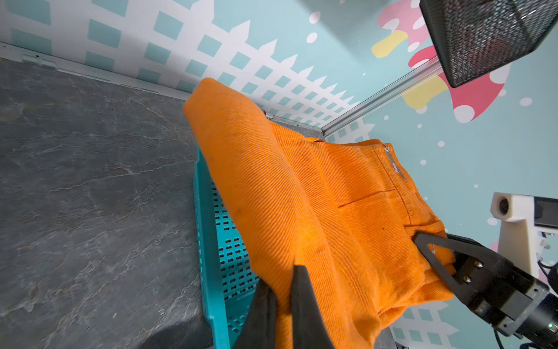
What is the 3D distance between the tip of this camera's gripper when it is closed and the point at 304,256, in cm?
1.6

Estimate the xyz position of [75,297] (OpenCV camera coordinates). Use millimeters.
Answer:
(-199, 116, 189)

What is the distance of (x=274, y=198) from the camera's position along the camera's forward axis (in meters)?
0.100

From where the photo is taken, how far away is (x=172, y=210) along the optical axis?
10.83 inches

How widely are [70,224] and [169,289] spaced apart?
4.89 inches

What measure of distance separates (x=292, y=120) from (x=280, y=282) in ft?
1.938

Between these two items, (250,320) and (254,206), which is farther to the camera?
(254,206)

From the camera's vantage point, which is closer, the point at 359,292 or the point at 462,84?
the point at 359,292

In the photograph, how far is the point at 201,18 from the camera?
0.912 ft

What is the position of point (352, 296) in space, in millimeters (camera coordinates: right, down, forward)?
(66, 110, 181)

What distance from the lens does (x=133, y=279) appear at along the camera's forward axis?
22.2 centimetres

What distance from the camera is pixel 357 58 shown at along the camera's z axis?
1.519 feet

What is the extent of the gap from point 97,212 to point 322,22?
0.422 meters

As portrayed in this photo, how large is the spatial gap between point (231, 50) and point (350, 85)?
1.204 feet

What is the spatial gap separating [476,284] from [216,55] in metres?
0.485

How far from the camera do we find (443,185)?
1.853 feet

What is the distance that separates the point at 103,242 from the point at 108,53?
9.65 inches

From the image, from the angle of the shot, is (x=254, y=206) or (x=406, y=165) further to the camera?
(x=406, y=165)

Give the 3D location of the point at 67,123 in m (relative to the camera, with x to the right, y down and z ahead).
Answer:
(-0.253, -0.051, 0.230)

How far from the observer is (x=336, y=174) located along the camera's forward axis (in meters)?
0.286

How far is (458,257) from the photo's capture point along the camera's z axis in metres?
0.267

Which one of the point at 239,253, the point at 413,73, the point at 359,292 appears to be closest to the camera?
the point at 359,292

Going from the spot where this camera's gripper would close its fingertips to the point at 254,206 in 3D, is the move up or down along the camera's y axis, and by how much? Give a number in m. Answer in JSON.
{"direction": "up", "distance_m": 0.034}

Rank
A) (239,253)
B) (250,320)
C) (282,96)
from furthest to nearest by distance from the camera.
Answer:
1. (282,96)
2. (239,253)
3. (250,320)

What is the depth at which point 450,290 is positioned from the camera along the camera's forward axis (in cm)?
25.3

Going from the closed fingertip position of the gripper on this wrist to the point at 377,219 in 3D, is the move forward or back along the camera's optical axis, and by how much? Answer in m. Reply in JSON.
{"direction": "forward", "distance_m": 0.163}

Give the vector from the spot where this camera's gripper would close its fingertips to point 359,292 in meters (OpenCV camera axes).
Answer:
(0.075, 0.060, 0.093)
